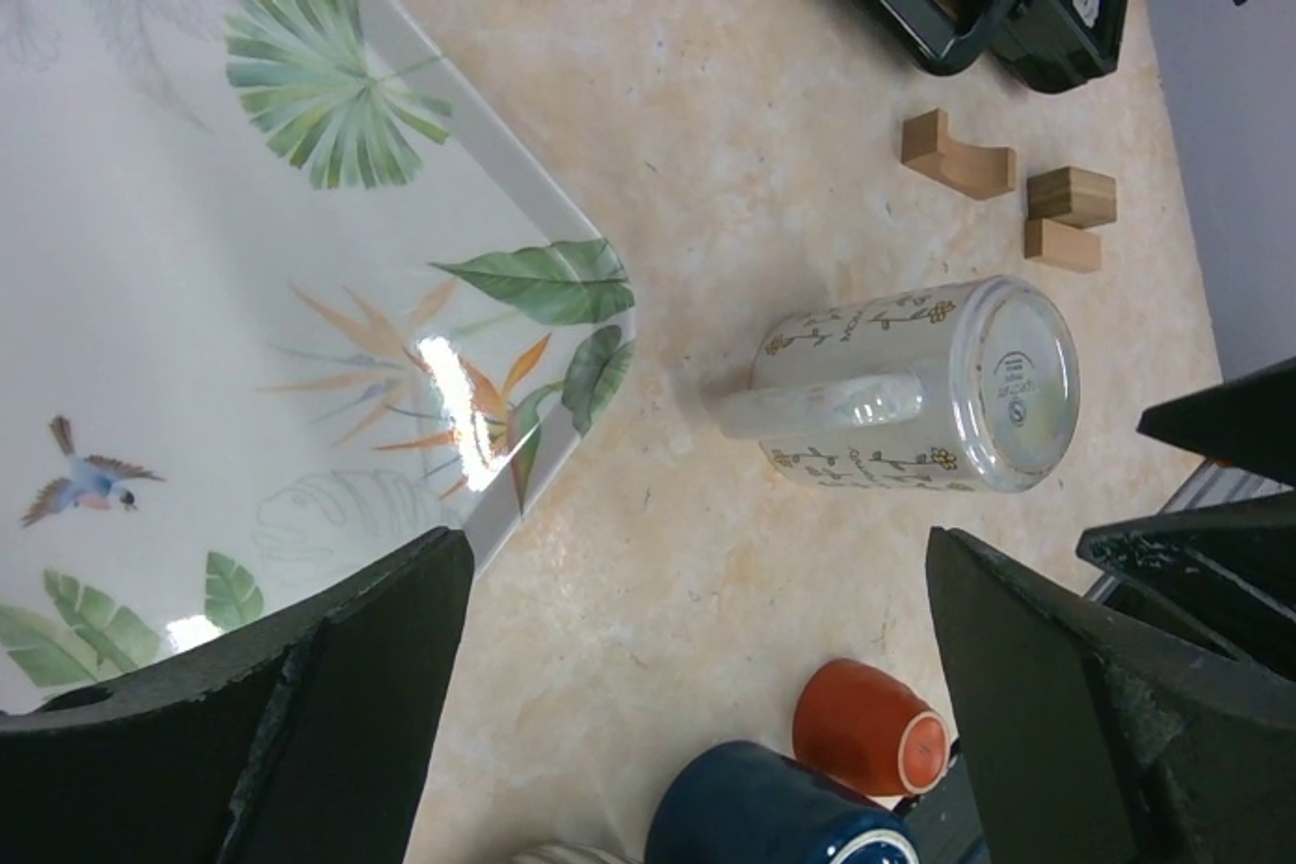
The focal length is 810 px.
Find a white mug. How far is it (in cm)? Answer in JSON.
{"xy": [915, 385], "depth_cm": 29.8}
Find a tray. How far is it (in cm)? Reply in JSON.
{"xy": [263, 333], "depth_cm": 25.6}
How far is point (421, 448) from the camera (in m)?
0.287
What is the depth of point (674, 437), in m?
0.358
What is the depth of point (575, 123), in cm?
33.1
